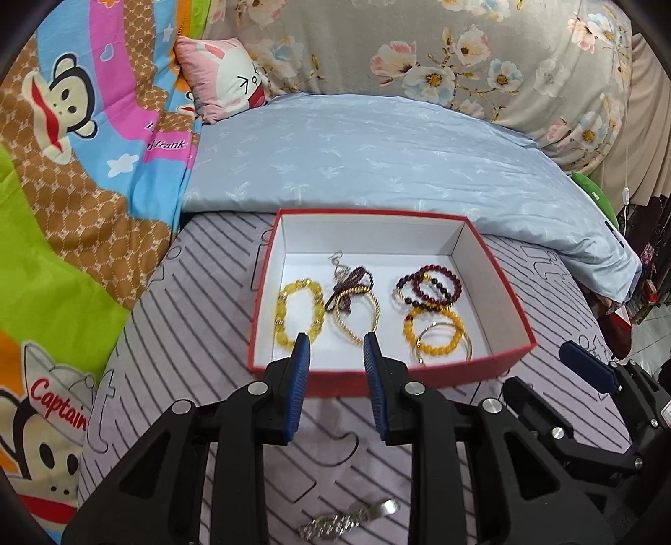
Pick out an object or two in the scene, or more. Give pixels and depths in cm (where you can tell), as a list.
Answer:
- red box (510, 289): 20.7 cm
- pink rabbit cushion (222, 76): 58.1 cm
- cartoon monkey quilt (76, 168)
- gold bangle (438, 338)
- silver watch (348, 522)
- light blue pillow (378, 155): 46.8 cm

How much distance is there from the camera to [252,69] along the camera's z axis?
0.691 metres

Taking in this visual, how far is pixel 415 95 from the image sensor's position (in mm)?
853

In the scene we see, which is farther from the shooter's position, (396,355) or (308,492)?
(396,355)

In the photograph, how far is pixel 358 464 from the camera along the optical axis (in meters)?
0.160

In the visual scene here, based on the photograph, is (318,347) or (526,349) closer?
(526,349)

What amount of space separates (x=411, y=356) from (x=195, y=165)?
0.489m

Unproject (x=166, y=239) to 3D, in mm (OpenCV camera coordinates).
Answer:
(-253, -49, 326)

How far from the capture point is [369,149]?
490 mm

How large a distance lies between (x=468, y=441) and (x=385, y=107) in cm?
98.3

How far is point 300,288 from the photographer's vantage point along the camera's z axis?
0.277m

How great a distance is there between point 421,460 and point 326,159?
1.525 ft

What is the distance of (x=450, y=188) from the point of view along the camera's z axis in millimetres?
398

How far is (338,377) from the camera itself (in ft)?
0.512

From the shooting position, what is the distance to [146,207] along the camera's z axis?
1.031 ft

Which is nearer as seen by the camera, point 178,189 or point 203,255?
point 203,255

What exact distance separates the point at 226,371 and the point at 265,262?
0.106m

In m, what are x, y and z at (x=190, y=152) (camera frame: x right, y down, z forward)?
(-0.294, -0.242, 0.422)
